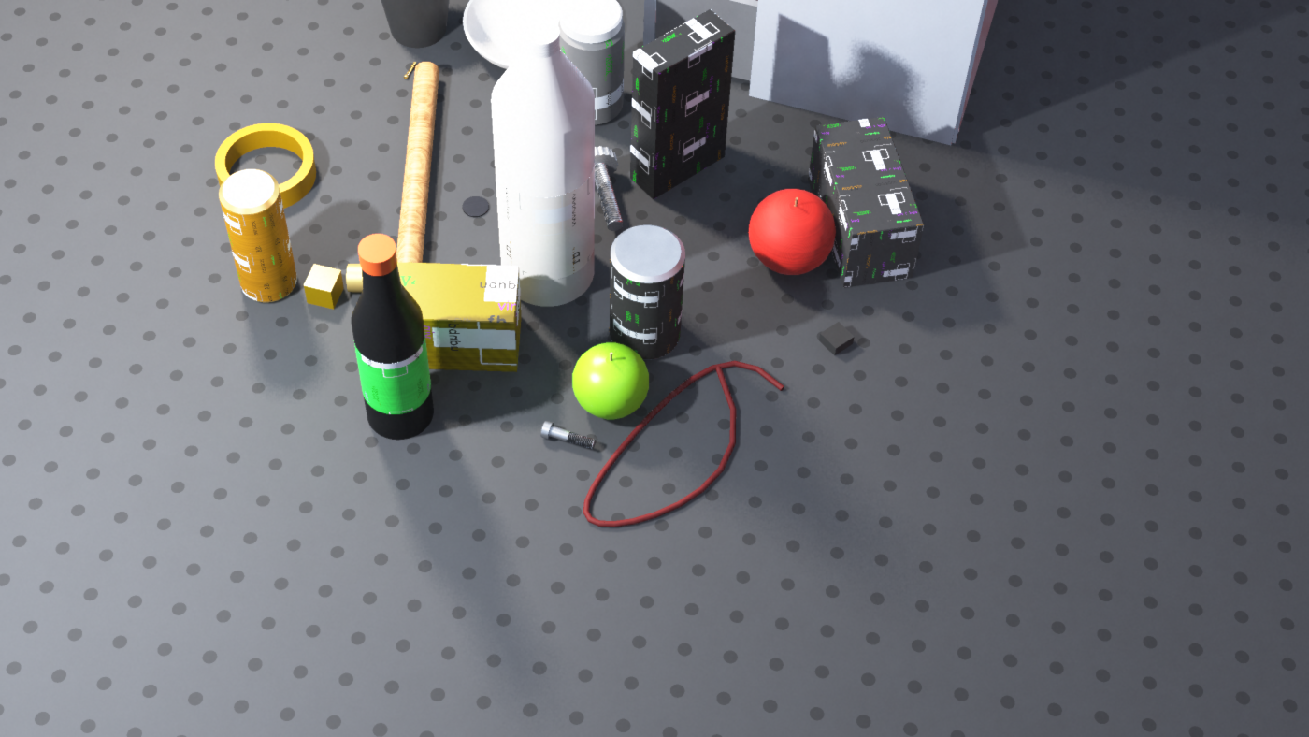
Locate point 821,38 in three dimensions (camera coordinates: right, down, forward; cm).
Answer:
(16.3, -32.3, 184.7)

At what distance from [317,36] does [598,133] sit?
32.3 centimetres

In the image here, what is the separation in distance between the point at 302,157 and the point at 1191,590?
93.5 cm

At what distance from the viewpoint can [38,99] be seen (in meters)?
1.909

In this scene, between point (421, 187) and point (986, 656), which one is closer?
point (986, 656)

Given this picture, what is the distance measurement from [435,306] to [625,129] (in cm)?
34.2

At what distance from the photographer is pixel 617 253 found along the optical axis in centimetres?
165.3

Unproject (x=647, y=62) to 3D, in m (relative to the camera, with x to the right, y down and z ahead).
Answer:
(-0.006, -0.279, 1.720)

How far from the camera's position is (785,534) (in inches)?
64.26

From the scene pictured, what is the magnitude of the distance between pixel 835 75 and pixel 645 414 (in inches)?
16.63

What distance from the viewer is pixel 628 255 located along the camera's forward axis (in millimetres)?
1653

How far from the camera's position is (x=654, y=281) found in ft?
5.383

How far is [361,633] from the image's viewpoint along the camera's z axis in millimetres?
1565

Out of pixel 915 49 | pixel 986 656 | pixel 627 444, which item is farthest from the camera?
pixel 915 49

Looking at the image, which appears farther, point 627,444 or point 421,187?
point 421,187

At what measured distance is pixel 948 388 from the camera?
1728 mm

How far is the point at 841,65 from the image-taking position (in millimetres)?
1866
